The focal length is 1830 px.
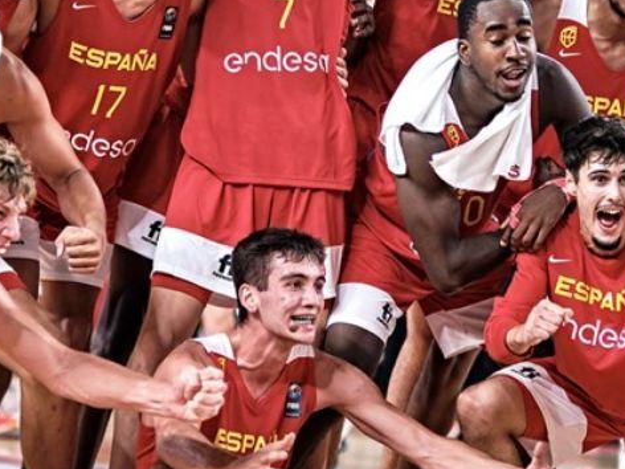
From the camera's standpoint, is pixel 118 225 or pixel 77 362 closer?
pixel 77 362

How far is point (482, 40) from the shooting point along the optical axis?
6182 millimetres

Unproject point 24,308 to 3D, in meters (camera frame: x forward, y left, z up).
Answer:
(5.82, 0.92, -0.23)

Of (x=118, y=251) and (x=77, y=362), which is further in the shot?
(x=118, y=251)

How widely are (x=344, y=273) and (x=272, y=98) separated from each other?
667 mm

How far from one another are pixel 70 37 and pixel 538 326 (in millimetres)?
1997

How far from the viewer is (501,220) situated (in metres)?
6.54

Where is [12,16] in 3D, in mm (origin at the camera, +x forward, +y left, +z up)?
(6397, 1053, 765)

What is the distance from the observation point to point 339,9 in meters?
6.53

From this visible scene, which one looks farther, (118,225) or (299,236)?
(118,225)

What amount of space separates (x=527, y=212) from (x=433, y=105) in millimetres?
516

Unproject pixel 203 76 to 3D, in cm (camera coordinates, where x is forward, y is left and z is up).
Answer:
(652, 39, 56)

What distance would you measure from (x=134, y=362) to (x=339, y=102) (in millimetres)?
1169

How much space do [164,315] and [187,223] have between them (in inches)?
13.2

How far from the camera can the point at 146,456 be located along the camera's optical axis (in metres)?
5.62

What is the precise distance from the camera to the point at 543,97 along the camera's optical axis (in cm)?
642

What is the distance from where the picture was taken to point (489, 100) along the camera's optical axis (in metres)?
6.23

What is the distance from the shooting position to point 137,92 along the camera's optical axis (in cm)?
657

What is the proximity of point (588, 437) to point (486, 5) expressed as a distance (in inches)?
58.5

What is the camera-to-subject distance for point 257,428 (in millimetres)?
5596

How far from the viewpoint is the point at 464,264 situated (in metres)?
6.22
